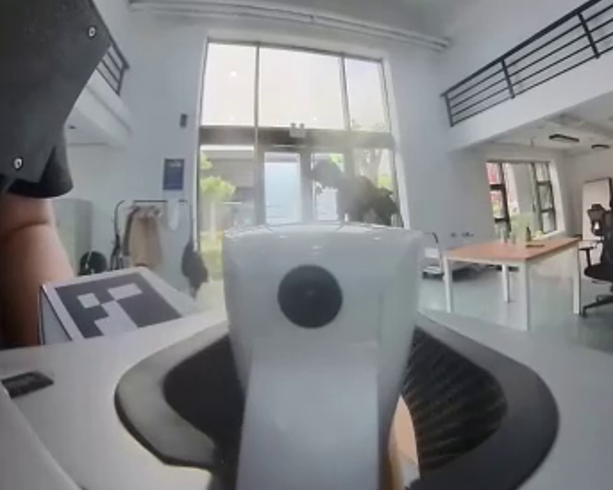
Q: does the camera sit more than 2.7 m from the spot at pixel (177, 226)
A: yep
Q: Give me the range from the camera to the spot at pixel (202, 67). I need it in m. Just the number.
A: 4.28
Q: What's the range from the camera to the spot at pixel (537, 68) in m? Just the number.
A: 3.04
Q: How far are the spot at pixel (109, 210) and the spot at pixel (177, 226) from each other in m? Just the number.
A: 1.22
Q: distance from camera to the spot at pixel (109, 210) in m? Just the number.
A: 4.12
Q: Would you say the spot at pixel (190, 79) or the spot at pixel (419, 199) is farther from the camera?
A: spot at pixel (419, 199)
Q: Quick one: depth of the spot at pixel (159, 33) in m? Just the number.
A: 3.90
